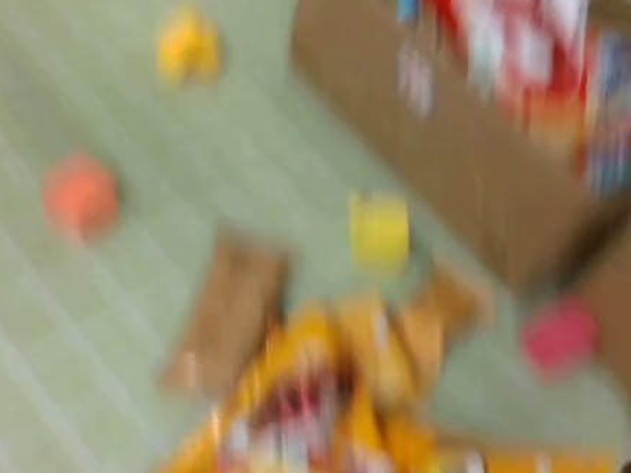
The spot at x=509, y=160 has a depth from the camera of 22.9 inches.
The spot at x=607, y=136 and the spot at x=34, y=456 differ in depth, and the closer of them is the spot at x=34, y=456.
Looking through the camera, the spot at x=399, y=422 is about 21.1 inches away.
